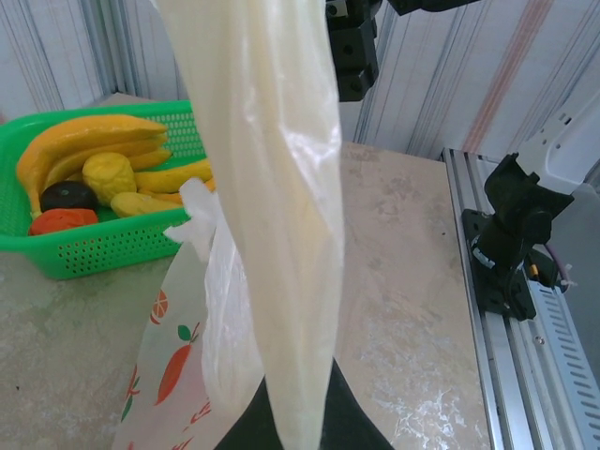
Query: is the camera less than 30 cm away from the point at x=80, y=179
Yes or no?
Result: no
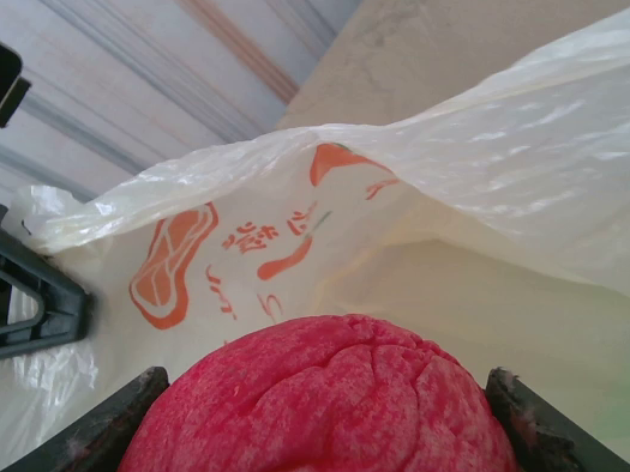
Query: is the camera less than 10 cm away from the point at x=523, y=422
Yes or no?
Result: yes
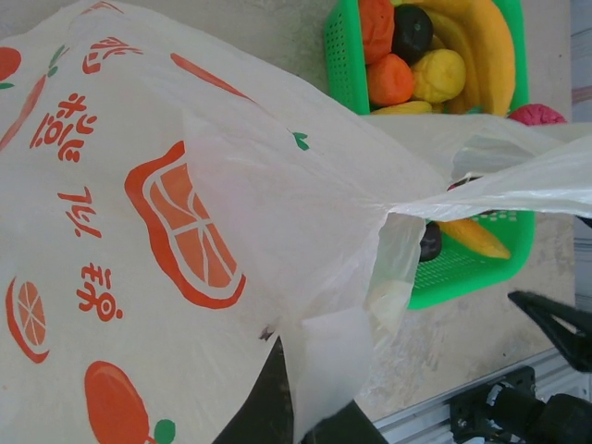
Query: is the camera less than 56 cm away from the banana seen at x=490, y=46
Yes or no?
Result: yes
